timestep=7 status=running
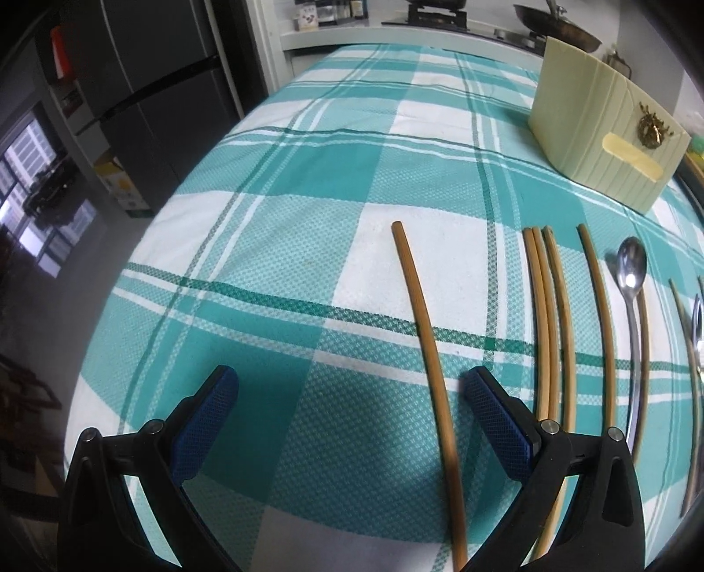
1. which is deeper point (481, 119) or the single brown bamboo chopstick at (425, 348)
point (481, 119)
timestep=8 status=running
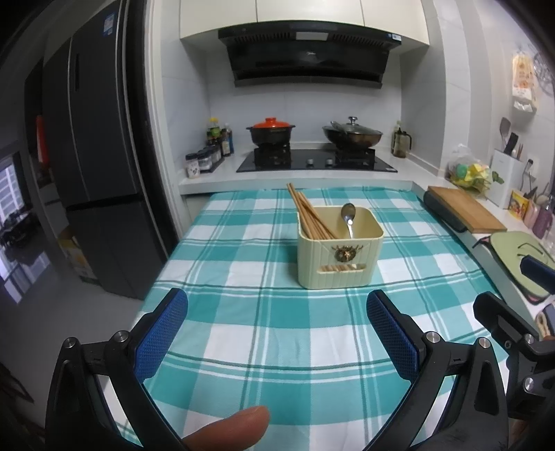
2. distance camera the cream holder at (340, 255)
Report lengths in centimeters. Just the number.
36.4
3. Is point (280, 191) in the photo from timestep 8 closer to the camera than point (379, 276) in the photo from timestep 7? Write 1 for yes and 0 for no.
0
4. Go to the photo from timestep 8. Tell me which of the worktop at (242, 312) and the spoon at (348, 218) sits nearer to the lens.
worktop
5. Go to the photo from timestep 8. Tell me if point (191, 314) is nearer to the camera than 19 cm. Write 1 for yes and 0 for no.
0
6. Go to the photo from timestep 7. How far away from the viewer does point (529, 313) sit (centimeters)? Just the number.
11.9
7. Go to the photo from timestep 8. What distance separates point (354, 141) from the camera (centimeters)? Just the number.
90.3
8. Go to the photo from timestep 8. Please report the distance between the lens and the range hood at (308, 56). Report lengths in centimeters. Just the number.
85.0
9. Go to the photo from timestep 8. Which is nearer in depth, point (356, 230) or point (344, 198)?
point (356, 230)
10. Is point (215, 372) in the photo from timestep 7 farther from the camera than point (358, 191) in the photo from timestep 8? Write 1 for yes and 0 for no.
0
